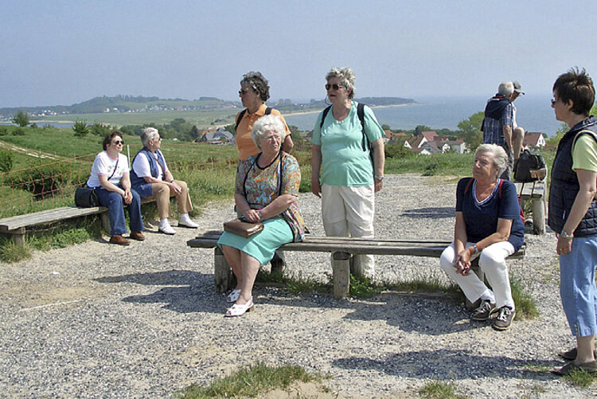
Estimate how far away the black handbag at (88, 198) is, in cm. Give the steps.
Endpoints: (74, 200), (98, 200)
True size ≈ 34.5 cm
Size in pixels = 98 − 74 = 24 px
Focal length ≈ 550 px
Depth = focal length × true size / size in pixels = 550 × 34.5 / 24 = 790.6 cm
